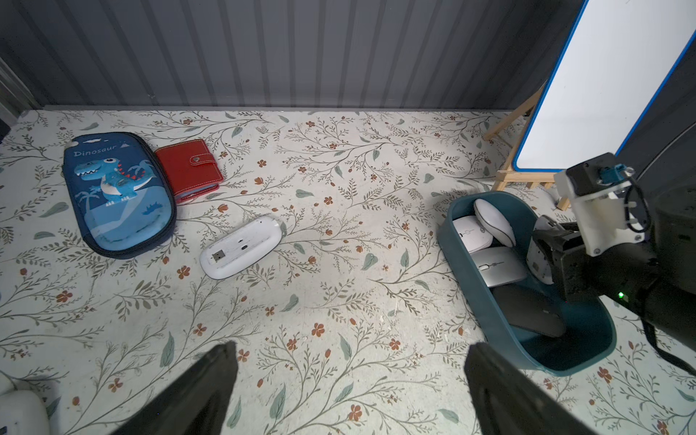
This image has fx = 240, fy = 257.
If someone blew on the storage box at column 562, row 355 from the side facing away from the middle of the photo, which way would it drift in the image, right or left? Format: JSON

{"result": "left"}

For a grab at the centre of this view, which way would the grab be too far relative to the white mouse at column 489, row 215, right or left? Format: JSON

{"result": "left"}

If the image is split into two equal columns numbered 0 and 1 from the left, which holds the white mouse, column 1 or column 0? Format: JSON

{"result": "column 1"}

